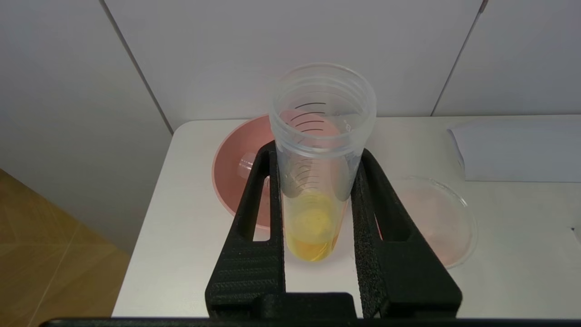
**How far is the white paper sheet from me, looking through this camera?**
The white paper sheet sits about 37.9 centimetres away.

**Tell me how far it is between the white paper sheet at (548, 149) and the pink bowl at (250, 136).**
Best guess: 38.8 centimetres.

